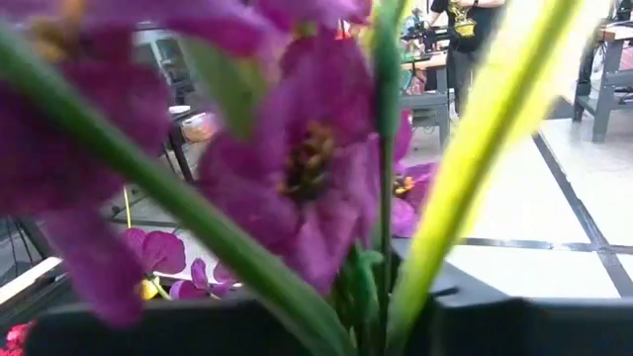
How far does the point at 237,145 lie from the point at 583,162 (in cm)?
305.9

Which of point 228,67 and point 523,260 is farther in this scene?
point 523,260

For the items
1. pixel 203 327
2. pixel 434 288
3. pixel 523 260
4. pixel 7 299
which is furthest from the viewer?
pixel 523 260

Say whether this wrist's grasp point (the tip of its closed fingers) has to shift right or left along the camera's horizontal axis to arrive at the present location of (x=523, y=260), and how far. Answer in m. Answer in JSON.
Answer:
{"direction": "right", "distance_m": 1.028}

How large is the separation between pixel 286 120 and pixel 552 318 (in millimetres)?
63

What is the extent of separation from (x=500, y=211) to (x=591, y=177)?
760mm

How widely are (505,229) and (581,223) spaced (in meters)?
0.396

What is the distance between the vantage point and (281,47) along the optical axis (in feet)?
0.250

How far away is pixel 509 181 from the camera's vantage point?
2.365 m

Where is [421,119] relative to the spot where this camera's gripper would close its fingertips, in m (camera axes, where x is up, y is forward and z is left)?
(0.577, 2.951, -0.932)

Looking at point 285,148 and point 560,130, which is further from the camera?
point 560,130

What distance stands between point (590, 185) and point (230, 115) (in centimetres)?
273.7

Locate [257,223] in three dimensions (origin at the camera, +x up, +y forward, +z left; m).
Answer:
(-0.011, 0.075, 0.015)

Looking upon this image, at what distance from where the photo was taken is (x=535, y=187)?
2231 mm

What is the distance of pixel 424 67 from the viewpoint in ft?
9.269

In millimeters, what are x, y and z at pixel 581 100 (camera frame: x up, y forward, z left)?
(741, 3047, -2471)

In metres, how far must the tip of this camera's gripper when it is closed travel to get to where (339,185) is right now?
0.034

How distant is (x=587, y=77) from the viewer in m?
2.964

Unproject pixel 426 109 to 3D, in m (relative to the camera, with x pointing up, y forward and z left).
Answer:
(0.631, 2.955, -0.956)

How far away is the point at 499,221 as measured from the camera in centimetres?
197.6

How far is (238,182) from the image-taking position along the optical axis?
7.7 centimetres

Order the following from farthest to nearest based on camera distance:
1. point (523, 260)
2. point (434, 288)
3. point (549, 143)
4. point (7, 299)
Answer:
1. point (549, 143)
2. point (523, 260)
3. point (7, 299)
4. point (434, 288)

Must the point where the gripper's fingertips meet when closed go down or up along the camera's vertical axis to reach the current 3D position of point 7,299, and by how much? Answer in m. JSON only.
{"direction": "down", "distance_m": 0.223}

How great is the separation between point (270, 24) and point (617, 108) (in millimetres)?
3616

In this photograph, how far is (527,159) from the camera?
2.604 meters

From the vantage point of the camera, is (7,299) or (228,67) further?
(7,299)

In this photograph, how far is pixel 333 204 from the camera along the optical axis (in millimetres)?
78
